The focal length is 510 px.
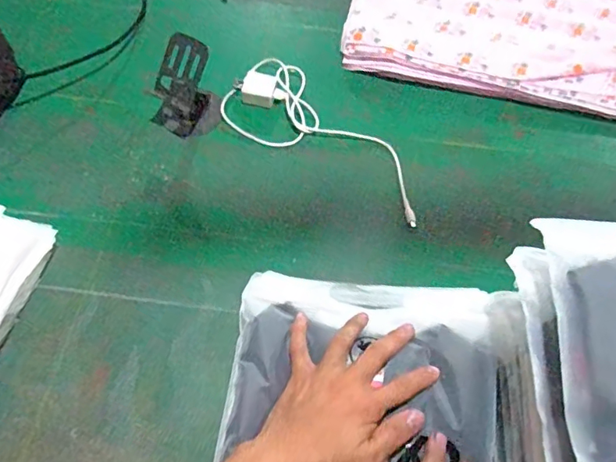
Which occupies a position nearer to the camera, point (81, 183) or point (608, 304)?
point (608, 304)

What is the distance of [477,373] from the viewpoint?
453mm

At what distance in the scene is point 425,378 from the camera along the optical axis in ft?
1.461

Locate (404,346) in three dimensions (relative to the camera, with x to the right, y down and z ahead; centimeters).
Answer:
(8.9, 10.7, 47.0)

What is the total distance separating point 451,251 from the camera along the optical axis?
59.2 centimetres

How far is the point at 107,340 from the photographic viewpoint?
53.5 cm

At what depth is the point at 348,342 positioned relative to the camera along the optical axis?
456 mm

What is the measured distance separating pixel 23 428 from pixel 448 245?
485 millimetres

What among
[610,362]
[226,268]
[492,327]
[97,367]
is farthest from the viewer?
[226,268]

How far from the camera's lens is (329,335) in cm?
47.1

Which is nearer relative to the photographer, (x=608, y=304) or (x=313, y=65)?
(x=608, y=304)

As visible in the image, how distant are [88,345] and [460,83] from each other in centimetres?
56.9

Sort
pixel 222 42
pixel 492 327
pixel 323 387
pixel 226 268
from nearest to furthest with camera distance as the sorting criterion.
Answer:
pixel 323 387, pixel 492 327, pixel 226 268, pixel 222 42

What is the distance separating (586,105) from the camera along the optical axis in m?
0.683

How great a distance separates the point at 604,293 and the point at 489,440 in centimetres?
17.6

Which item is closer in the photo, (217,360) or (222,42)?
(217,360)

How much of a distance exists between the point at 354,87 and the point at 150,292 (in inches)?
16.83

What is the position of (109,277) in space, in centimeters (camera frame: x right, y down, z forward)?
(-22.3, 5.2, 56.9)

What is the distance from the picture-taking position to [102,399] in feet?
1.667

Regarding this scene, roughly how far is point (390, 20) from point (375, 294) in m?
0.421

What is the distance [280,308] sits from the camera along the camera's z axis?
488mm

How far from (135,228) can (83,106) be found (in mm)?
209

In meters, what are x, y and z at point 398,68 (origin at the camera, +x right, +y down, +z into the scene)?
(0.126, -0.227, 0.706)
